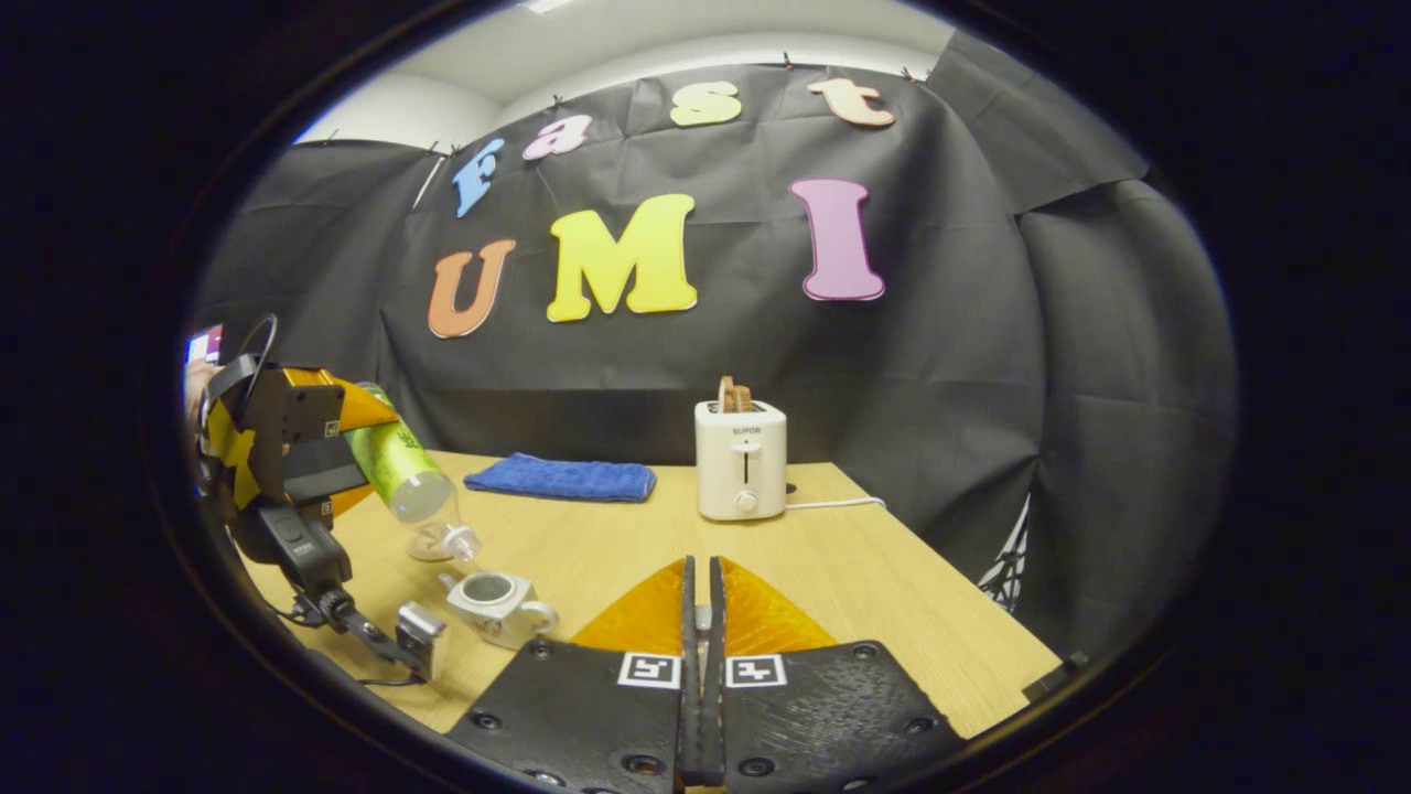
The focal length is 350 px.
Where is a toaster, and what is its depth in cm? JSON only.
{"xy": [742, 437], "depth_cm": 45.6}
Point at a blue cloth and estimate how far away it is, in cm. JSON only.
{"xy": [526, 475], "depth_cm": 58.2}
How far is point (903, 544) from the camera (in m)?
0.350
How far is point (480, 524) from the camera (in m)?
0.407
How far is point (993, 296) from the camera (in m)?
0.523
